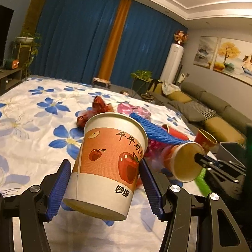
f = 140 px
What depth would a depth sensor at the camera report for the surface at column 195, row 165?
1. 1.5 inches 2. 9.5 inches 3. 2.8 inches 4. 5.2 inches
Answer: 2
How far is the surface at column 140, row 232 from me, looking through this camera?
1. 6.1 inches 2. 10.1 inches
Answer: 1
Give me the range from the camera to the surface at column 200, row 31.
1. 103.0 inches 2. 36.2 inches 3. 61.0 inches
Answer: 1
Is the surface at column 61, row 37 further away from the camera than the flowered tablecloth seen at column 2, row 141?
1. Yes 2. No
Answer: 1
